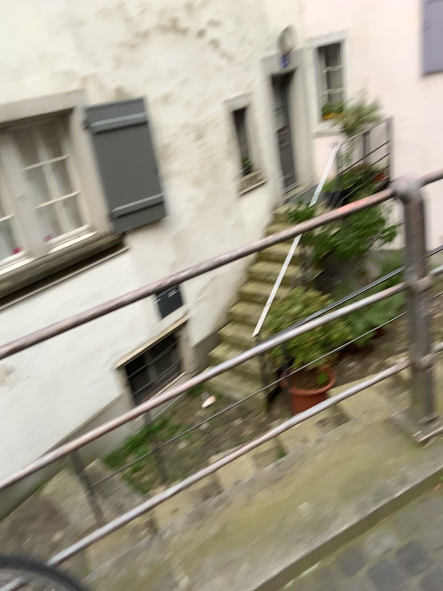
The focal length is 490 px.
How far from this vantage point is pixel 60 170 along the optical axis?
15.3 ft

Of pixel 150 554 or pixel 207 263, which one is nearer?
pixel 207 263

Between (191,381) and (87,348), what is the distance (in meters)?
3.65

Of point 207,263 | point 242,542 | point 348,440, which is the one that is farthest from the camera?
point 348,440

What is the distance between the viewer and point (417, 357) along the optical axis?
5.65 ft

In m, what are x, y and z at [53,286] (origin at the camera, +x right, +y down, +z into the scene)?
(-1.55, -0.07, 4.48)

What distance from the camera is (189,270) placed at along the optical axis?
1.39 meters

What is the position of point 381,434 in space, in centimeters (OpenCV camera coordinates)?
(61, 54, 188)

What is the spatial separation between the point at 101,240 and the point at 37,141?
1.04 m

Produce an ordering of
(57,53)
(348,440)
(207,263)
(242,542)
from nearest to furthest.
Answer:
(207,263) < (242,542) < (348,440) < (57,53)

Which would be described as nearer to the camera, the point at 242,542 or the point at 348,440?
the point at 242,542

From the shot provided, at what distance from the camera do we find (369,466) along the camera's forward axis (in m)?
1.76

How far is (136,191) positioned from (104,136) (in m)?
0.64

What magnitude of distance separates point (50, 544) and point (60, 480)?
687 mm

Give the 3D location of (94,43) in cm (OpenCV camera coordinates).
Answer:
(-117, -229, 448)

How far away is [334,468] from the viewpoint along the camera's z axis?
1790 millimetres

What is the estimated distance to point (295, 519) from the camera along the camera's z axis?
164 centimetres

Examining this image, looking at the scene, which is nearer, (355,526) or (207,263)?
(207,263)

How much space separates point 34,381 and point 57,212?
160cm

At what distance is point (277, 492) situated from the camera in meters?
1.76

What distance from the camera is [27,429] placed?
172 inches

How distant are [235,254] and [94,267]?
3612 millimetres

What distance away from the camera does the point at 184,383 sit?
142 cm
